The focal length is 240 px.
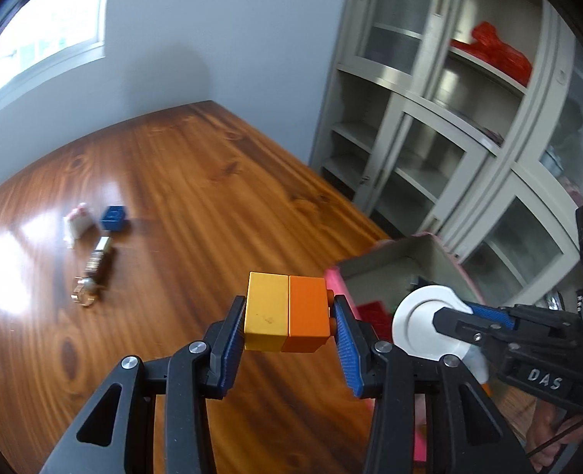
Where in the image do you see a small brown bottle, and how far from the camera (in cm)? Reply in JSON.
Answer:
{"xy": [99, 261], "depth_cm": 21.4}

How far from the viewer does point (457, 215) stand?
0.758m

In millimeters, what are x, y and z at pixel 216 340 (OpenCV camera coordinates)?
(-28, 39, 79)

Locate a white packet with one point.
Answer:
[78, 225]

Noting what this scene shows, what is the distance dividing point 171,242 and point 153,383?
24.3 centimetres

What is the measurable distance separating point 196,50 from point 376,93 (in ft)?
3.369

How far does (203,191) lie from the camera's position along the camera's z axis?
1.143ft

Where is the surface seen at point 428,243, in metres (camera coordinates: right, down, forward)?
(0.191, 0.009, 0.292)

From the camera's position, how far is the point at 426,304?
0.147 meters

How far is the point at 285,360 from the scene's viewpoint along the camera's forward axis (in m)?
0.208

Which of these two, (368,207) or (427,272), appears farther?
(368,207)

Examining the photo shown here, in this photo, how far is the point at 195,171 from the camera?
382 millimetres

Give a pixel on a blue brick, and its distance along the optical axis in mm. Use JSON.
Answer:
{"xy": [114, 217], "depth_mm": 258}

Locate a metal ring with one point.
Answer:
(84, 294)

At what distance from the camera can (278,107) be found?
3.064ft

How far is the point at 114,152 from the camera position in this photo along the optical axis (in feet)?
1.313

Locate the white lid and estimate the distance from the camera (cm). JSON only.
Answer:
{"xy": [426, 331], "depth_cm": 13.9}

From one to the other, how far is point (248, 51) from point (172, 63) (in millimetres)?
282

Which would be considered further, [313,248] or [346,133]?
[346,133]

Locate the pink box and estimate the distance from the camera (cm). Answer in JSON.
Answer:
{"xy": [442, 250], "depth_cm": 27.4}

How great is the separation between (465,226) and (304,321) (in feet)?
2.982

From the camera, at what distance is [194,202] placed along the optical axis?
1.086 ft

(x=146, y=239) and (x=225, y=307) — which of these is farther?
(x=146, y=239)
